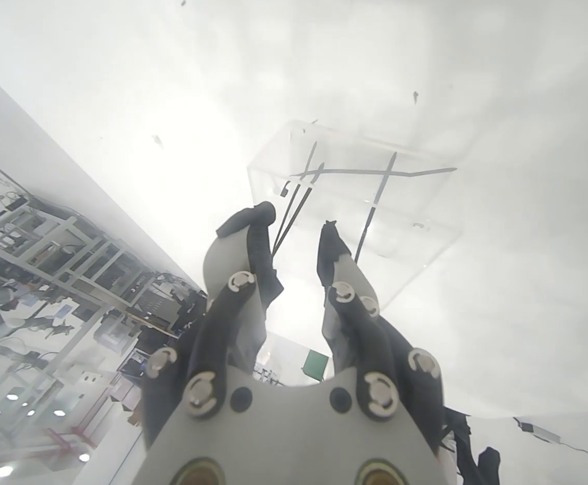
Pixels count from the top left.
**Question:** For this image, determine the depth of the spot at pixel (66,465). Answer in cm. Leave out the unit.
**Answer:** 460.5

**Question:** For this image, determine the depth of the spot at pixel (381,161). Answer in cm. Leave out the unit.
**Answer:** 12.4

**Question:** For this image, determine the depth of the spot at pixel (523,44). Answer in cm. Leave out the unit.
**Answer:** 7.3

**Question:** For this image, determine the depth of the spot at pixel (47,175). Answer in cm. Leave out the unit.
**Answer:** 244.5

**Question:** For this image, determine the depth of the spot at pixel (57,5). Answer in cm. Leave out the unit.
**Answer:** 13.6

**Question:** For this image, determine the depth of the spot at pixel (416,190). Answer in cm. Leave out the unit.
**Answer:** 12.9

